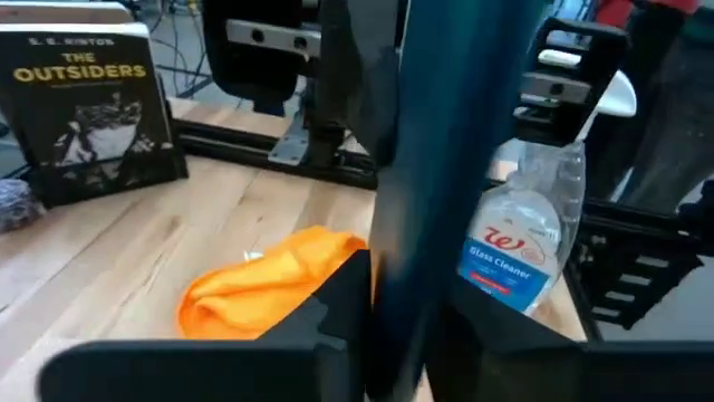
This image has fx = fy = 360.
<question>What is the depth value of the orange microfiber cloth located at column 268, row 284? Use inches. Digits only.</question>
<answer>13.8</answer>
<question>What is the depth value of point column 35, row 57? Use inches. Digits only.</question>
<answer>13.7</answer>
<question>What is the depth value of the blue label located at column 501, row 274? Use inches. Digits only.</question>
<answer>14.2</answer>
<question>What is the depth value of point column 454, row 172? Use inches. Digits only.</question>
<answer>2.2</answer>
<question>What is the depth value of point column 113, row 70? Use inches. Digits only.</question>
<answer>15.2</answer>
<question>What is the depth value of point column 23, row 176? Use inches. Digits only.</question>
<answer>18.3</answer>
